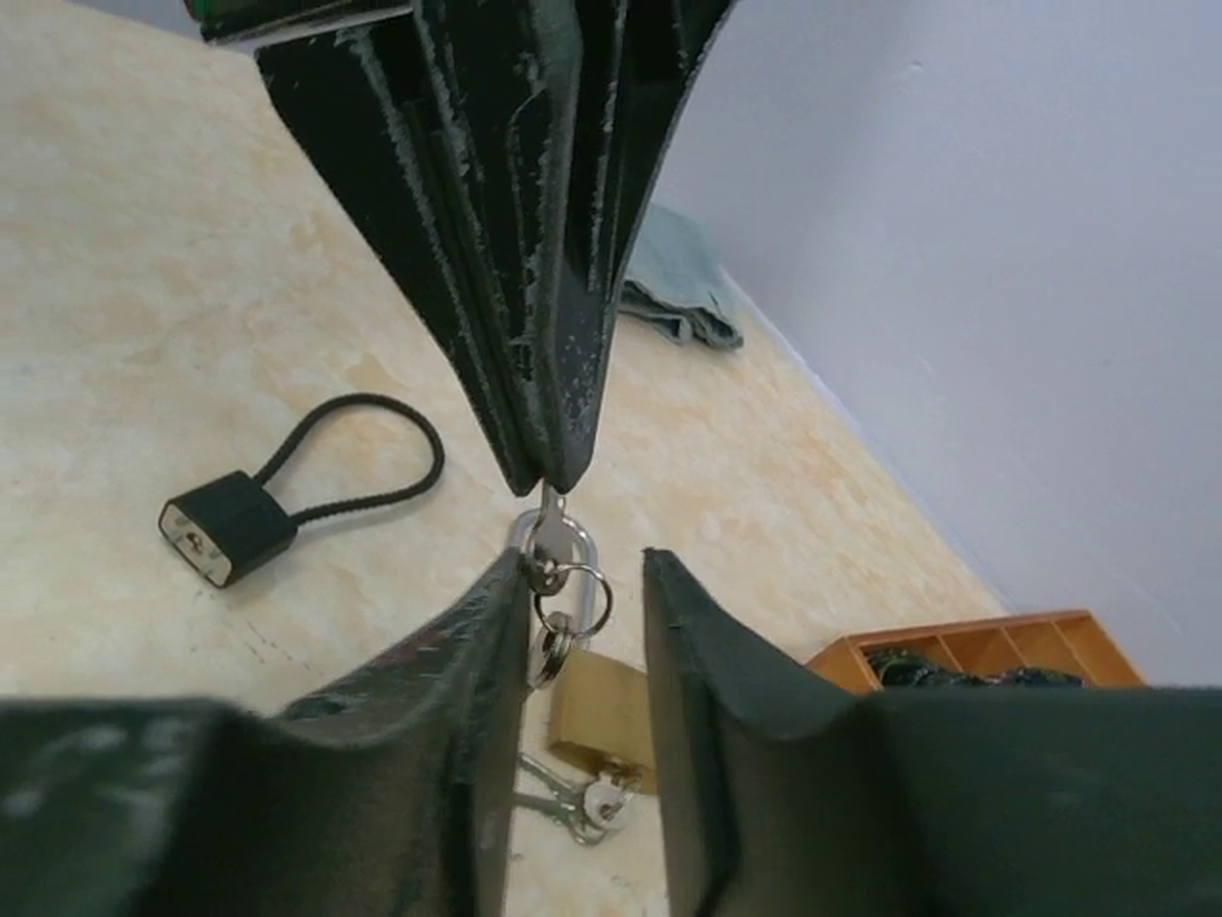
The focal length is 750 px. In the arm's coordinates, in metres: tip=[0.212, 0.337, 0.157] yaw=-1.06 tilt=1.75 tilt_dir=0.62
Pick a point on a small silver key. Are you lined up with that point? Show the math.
Small silver key: pixel (548, 518)
Going straight down, the gripper lands at: (337, 854)
Error right in the image ~ -0.015 m (measured parallel to the ground, though from here the point appears right of the landing spot)
Error up in the image ~ -0.004 m
Image right, in the arm's axes = (cos(yaw), sin(yaw)) = (cos(-1.06), sin(-1.06)) = (0.489, -0.872)
Image up, in the arm's axes = (-sin(yaw), cos(yaw)) = (0.872, 0.489)
Move = error right * image right + error up * image up = -0.015 * (0.489, -0.872) + (-0.004) * (0.872, 0.489) = (-0.011, 0.011) m
Goal = tip + move = (0.212, 0.337) + (-0.011, 0.011) = (0.201, 0.348) m
Length of the move = sqrt((-0.011)**2 + 0.011**2) = 0.016 m
Lined up (within 0.02 m)? 0.016 < 0.02, so yes
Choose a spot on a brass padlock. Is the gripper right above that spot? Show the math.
Brass padlock: pixel (600, 717)
Going straight down, the gripper lands at: (337, 854)
Error right in the image ~ 0.081 m
Error up in the image ~ 0.066 m
Image right, in the arm's axes = (cos(yaw), sin(yaw)) = (cos(-1.06), sin(-1.06)) = (0.489, -0.872)
Image up, in the arm's axes = (-sin(yaw), cos(yaw)) = (0.872, 0.489)
Move = error right * image right + error up * image up = 0.081 * (0.489, -0.872) + 0.066 * (0.872, 0.489) = (0.097, -0.038) m
Goal = tip + move = (0.212, 0.337) + (0.097, -0.038) = (0.309, 0.299) m
Length of the move = sqrt(0.097**2 + (-0.038)**2) = 0.104 m
Lined up (within 0.02 m)? 0.104 >= 0.02, so no
